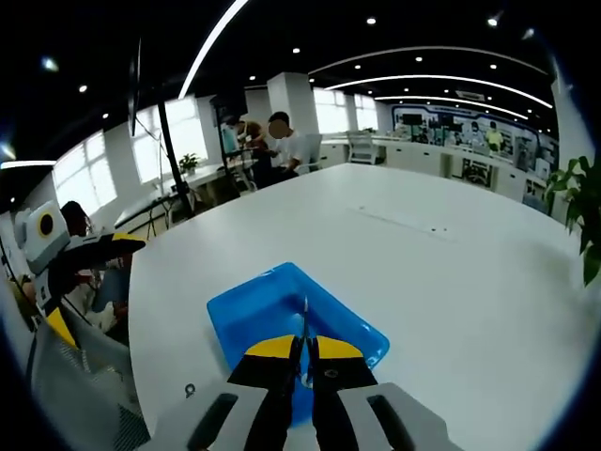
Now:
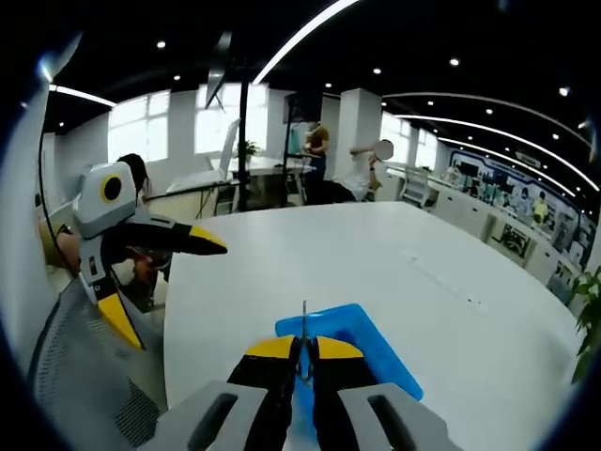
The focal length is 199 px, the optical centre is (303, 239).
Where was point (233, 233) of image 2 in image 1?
[181, 238]
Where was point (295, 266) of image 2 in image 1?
[239, 250]
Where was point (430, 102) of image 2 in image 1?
[357, 66]
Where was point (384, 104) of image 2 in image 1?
[312, 81]
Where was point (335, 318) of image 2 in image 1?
[274, 283]
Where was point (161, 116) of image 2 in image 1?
[100, 158]
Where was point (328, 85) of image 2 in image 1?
[252, 77]
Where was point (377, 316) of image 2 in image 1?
[330, 272]
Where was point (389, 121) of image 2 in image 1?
[321, 96]
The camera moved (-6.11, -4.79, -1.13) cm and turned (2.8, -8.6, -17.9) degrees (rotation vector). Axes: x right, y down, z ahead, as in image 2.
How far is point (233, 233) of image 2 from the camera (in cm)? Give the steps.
Match in image 1: (181, 238)
Lens distortion: too large to triangulate
Depth ~ 55.1 cm
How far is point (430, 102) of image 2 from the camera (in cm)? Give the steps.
Match in image 1: (357, 66)
Lens distortion: too large to triangulate
Depth ~ 285.7 cm
